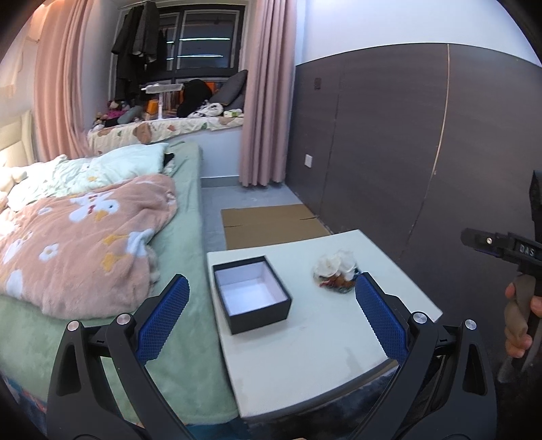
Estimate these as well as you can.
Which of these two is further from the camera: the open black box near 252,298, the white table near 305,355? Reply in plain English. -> Of the open black box near 252,298 and the white table near 305,355, the one sitting further away is the open black box.
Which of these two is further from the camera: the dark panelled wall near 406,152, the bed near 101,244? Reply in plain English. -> Of the dark panelled wall near 406,152 and the bed near 101,244, the one sitting further away is the dark panelled wall.
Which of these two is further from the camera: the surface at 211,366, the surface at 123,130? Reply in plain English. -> Of the surface at 211,366 and the surface at 123,130, the one sitting further away is the surface at 123,130.
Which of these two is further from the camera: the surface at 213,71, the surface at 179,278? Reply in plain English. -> Of the surface at 213,71 and the surface at 179,278, the one sitting further away is the surface at 213,71.
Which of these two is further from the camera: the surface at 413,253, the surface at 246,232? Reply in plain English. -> Of the surface at 413,253 and the surface at 246,232, the one sitting further away is the surface at 246,232.
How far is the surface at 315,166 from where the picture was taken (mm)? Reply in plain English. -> The distance from the camera to the surface at 315,166 is 1503 millimeters.
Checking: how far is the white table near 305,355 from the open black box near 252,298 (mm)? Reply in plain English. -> The white table near 305,355 and the open black box near 252,298 sit about 148 millimeters from each other.
